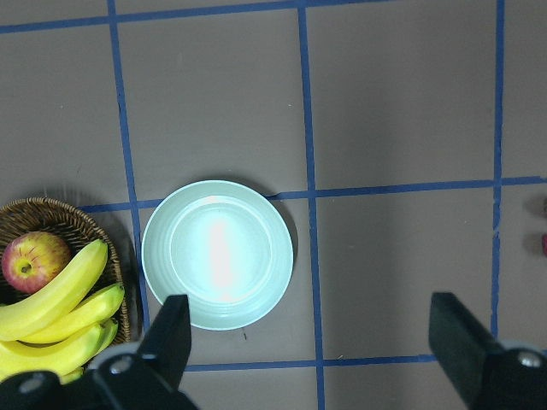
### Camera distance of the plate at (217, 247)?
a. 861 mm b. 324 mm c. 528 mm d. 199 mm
c

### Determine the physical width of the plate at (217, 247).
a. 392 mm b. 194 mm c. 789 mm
b

